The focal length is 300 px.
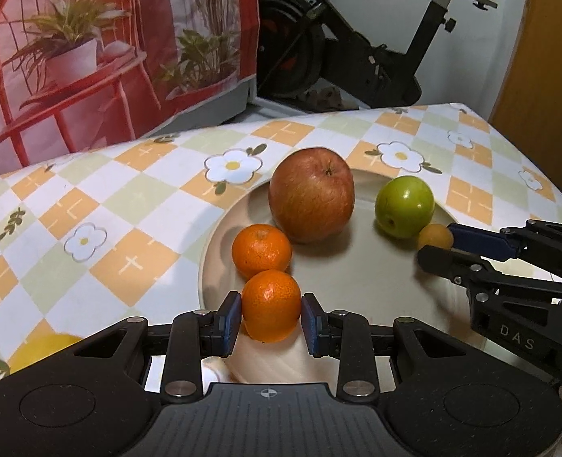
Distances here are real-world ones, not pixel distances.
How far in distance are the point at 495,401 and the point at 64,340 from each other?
186 mm

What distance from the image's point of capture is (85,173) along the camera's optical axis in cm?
28.2

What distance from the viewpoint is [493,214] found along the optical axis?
0.838 ft

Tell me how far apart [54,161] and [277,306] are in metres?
0.361

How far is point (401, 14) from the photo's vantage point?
37.17 inches

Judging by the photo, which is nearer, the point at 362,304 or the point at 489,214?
the point at 362,304

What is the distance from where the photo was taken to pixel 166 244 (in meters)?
0.225

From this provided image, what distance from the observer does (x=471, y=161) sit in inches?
12.33

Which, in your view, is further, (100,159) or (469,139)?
(469,139)

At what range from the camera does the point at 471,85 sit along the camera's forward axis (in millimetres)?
987

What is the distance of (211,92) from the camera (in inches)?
38.58

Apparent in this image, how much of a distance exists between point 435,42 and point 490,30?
262mm

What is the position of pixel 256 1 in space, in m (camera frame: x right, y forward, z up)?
(-0.082, 0.885, 0.834)

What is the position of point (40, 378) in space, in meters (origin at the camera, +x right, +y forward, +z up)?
(-0.059, 0.050, -0.037)

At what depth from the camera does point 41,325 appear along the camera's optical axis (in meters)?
0.167

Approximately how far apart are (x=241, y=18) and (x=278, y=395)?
114.6 centimetres

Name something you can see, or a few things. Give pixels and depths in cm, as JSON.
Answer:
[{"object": "lemon", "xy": [39, 349], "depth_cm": 11.3}, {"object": "red apple", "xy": [310, 194], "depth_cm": 18.8}, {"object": "green apple", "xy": [404, 206], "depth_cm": 20.1}, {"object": "checked tablecloth", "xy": [85, 212], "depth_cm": 24.3}, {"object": "exercise bike", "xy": [378, 51], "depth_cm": 77.0}, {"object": "mandarin", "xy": [261, 251], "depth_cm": 18.1}]
